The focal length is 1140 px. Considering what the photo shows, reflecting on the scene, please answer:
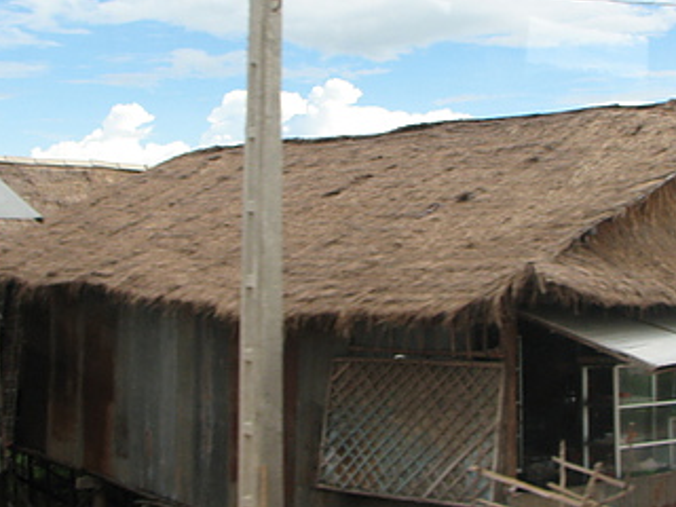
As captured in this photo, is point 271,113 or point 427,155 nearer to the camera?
point 271,113

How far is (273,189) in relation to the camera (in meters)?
8.75

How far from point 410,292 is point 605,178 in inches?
99.1

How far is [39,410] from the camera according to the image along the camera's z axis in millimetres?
15400

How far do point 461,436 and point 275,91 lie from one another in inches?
121

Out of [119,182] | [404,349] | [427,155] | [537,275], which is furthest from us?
[119,182]

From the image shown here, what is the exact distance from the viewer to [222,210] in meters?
14.4

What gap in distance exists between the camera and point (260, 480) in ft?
28.5

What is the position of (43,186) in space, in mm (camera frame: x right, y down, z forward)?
(-5101, -1165, 20175)

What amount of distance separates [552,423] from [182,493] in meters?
4.09

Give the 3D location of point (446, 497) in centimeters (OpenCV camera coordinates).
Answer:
(86, 193, 907)

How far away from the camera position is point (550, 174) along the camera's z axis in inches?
434

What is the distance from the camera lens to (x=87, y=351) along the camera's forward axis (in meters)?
14.1

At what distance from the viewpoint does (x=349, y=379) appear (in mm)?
10011

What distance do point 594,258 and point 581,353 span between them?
59.0 inches

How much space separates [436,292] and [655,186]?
7.82 ft

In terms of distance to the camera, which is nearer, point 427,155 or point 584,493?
point 584,493

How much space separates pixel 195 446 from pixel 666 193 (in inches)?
215

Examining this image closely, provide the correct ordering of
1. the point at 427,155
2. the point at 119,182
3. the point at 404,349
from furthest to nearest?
1. the point at 119,182
2. the point at 427,155
3. the point at 404,349

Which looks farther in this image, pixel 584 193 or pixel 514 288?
pixel 584 193

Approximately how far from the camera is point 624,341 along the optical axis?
8545 mm

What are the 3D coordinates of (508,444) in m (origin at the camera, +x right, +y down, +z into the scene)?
(1.31, 1.47, 8.77)

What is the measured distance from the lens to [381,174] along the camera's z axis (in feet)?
43.7
